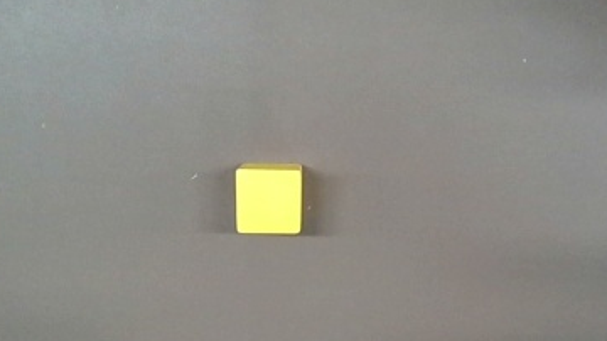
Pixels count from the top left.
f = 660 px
For my lab report, what is the width of the yellow block located at (267, 188)? [centimetres] Leave out the unit.
5.0

